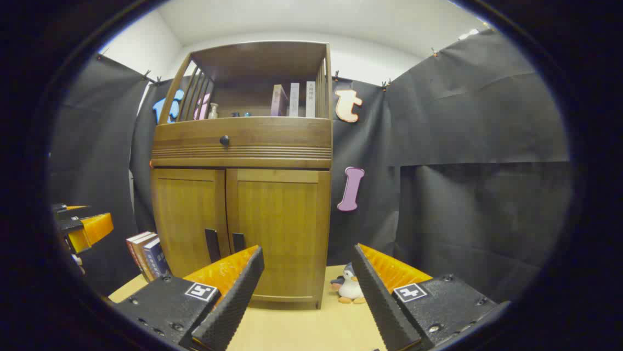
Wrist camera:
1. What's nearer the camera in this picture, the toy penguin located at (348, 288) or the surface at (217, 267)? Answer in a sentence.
Looking at the toy penguin located at (348, 288) and the surface at (217, 267), the camera sits closer to the surface at (217, 267).
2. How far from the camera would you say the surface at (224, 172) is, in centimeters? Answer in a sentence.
The z-distance from the camera to the surface at (224, 172) is 43.2 cm.
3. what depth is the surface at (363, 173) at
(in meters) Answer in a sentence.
The surface at (363, 173) has a depth from the camera of 1.100 m.
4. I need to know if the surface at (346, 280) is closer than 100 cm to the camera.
Yep.
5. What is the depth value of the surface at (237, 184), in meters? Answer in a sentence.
In this image, the depth of the surface at (237, 184) is roughly 0.436 m.
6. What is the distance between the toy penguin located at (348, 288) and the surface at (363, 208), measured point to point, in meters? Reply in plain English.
Straight-line distance, the toy penguin located at (348, 288) to the surface at (363, 208): 0.640 m.
